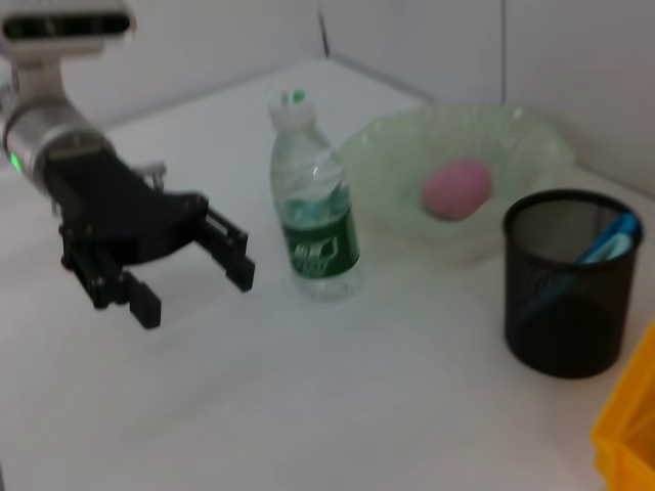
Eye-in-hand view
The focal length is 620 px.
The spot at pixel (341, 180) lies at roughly 47.0 cm from the camera.
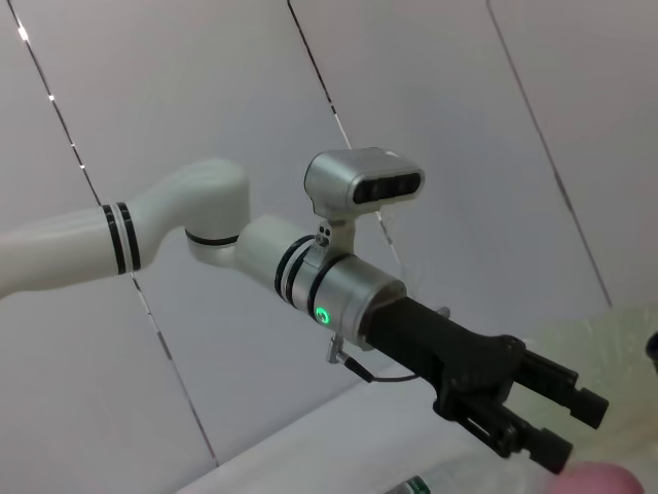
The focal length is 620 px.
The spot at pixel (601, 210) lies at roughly 65.9 cm from the camera.
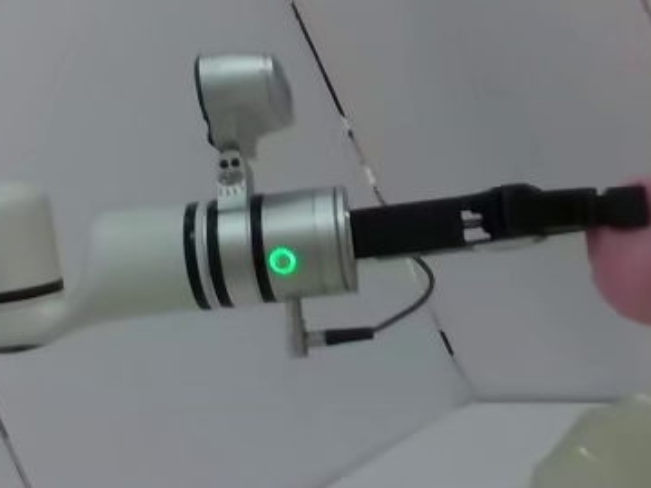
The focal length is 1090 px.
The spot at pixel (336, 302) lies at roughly 102.7 cm from the camera.
